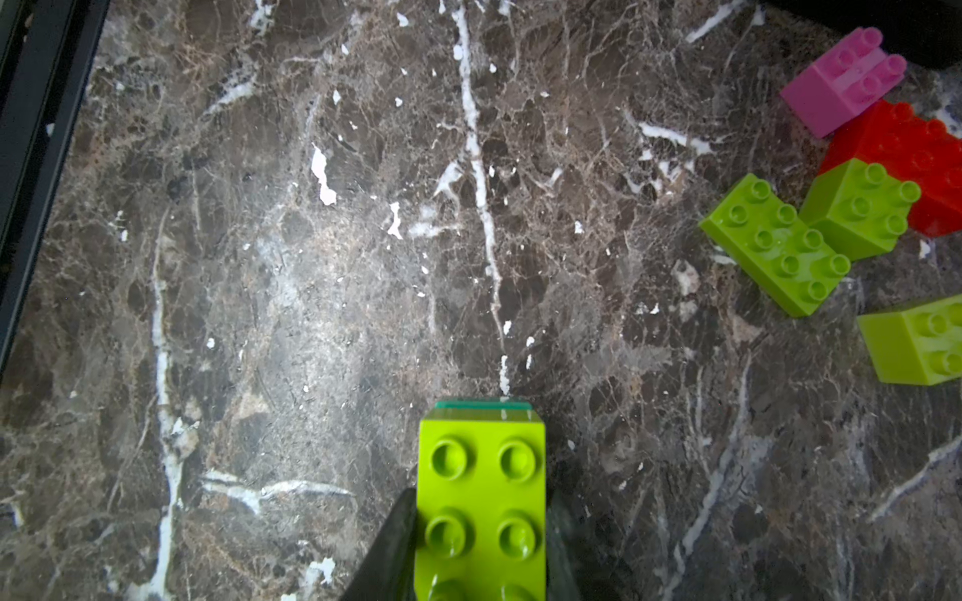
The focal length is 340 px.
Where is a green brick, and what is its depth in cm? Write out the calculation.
Location: (783, 253)
Opposite edges: (749, 274), (800, 221)
Span in the image = √((800 - 749)² + (274 - 221)²) = 74 px
Actual span ≈ 3.4 cm
Distance = focal length × actual span / span in the image = 340 × 3.4 / 74 = 15.6 cm
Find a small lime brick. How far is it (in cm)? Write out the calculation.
Location: (479, 554)
Opposite edges: (417, 500), (545, 500)
Span in the image = 545 - 417 = 128 px
Actual span ≈ 3.1 cm
Distance = focal length × actual span / span in the image = 340 × 3.1 / 128 = 8.2 cm
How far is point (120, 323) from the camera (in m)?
0.17
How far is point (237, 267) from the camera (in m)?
0.17
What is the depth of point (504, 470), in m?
0.08
